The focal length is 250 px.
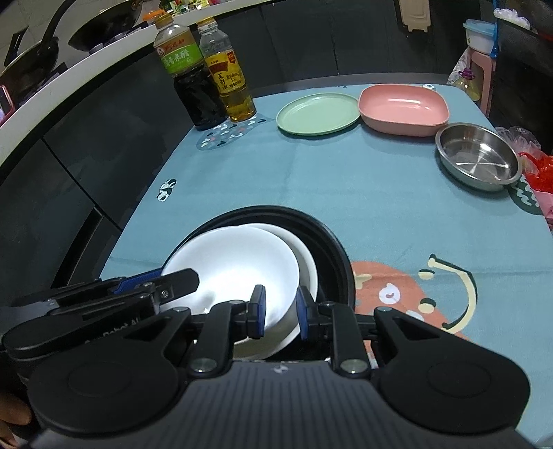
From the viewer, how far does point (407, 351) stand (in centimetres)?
5.8

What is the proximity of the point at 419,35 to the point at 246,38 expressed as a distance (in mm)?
1051

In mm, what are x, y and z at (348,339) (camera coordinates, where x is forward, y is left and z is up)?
(69, -21, -33)

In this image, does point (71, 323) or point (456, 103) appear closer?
point (71, 323)

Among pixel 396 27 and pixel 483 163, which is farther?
pixel 396 27

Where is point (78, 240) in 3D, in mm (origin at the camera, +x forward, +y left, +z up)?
(372, 371, -20)

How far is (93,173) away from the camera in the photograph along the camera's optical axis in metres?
0.40

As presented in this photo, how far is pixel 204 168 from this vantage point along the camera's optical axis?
390mm

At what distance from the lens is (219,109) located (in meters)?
0.46

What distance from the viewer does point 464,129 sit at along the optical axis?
0.26 meters

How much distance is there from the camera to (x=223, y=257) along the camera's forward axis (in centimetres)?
18.4

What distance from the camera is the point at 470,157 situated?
0.838ft

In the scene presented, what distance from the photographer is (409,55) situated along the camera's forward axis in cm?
120.0

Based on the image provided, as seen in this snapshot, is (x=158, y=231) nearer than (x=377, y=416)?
No

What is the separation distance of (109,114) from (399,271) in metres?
0.57

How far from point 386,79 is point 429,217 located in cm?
164.6

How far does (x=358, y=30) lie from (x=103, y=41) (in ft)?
4.54

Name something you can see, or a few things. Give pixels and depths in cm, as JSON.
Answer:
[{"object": "black plate", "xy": [332, 249], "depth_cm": 17.7}]
